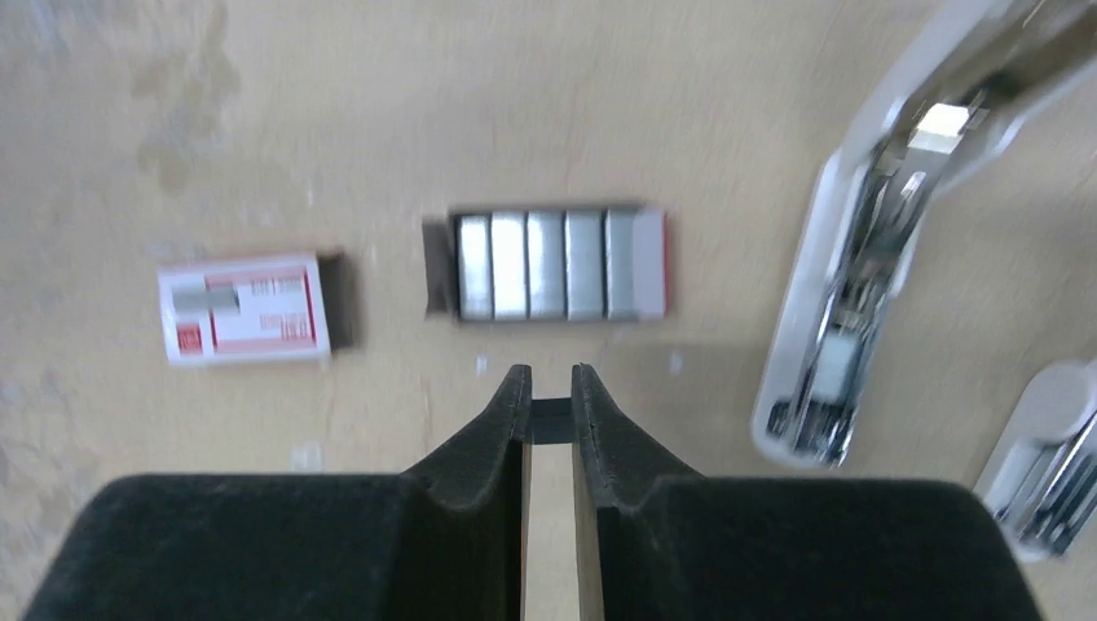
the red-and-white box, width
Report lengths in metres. 0.038
